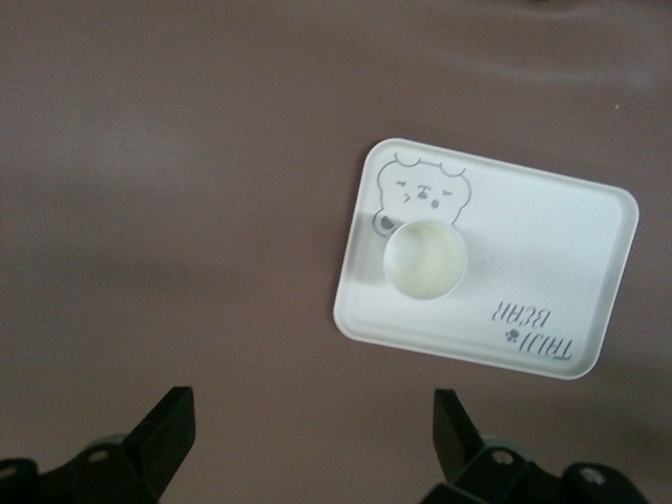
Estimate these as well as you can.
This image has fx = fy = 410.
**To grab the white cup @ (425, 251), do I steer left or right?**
right

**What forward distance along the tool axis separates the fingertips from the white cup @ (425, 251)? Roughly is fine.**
29 cm

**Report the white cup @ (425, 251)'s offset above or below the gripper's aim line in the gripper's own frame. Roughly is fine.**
4 cm up

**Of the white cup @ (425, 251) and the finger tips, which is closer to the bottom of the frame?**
the finger tips

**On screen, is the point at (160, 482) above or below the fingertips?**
below

